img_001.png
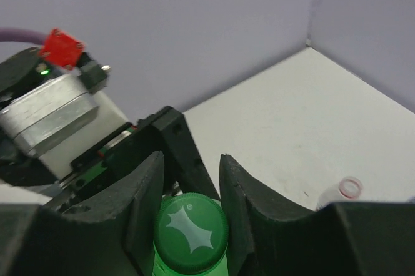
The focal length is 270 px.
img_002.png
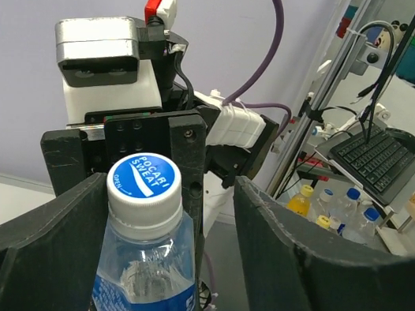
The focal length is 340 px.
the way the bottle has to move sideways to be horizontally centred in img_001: left.
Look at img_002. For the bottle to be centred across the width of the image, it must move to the right.
